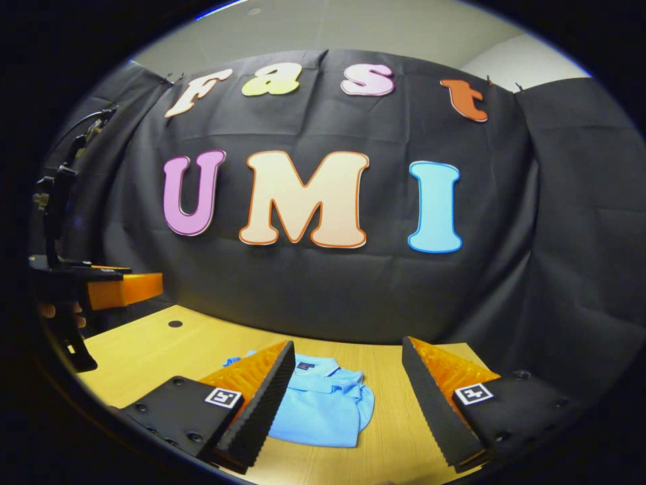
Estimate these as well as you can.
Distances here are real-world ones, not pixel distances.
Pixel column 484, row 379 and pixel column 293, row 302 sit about 58 centimetres from each other.
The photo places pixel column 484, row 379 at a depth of 6 centimetres.
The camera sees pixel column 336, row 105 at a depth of 58 centimetres.
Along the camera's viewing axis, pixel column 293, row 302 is 60 centimetres out.
